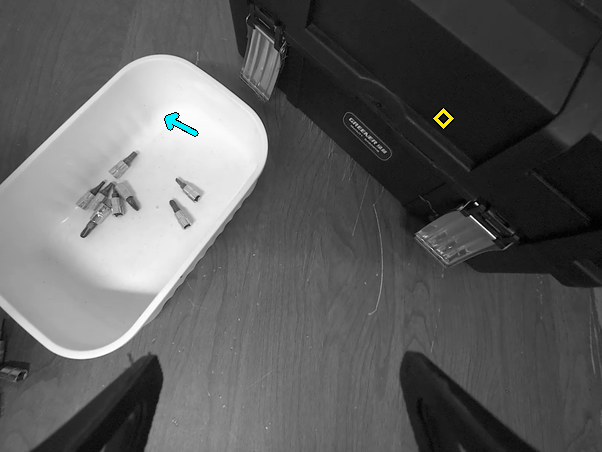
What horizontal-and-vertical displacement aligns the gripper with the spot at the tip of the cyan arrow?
0.140 m left and 0.057 m up.
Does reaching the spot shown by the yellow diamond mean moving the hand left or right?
For the spot shown by the yellow diamond, it's right.
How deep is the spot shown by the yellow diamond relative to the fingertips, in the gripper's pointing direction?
0.132 m in the pointing direction.
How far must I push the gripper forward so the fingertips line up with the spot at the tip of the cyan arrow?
About 0.259 m, forward only.
